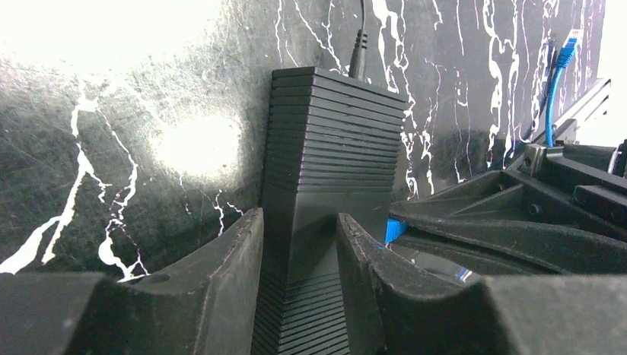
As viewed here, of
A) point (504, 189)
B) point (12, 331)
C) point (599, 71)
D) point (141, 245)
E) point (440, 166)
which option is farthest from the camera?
point (599, 71)

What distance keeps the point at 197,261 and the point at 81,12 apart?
84 mm

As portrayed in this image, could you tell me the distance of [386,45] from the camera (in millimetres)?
193

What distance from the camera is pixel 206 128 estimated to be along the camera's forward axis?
13.0 centimetres

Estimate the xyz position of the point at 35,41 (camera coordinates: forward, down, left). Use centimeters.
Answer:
(9.2, -4.0, 8.1)

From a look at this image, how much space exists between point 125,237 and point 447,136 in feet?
0.745

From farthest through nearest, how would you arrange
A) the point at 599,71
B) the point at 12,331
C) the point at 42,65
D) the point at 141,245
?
the point at 599,71
the point at 141,245
the point at 42,65
the point at 12,331

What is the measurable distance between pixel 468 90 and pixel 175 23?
9.03 inches

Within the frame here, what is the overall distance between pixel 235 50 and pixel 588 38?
559mm

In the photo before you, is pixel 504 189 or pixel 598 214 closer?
pixel 598 214

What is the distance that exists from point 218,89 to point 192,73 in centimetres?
1.2

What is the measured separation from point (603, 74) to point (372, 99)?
2.074 feet

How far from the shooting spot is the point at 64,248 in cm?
10.5

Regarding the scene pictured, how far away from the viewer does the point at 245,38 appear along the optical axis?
0.135 metres

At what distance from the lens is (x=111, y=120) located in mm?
108

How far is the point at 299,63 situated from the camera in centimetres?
15.4

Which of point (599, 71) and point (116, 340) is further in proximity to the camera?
point (599, 71)

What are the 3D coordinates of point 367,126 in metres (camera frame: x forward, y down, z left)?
(0.154, -0.024, -0.025)

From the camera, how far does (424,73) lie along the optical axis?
22.2cm

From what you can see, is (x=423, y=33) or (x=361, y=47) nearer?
(x=361, y=47)

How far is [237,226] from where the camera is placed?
0.391ft

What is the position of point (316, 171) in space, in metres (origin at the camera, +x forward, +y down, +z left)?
(0.138, -0.003, -0.001)

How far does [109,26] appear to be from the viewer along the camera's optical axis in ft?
0.339
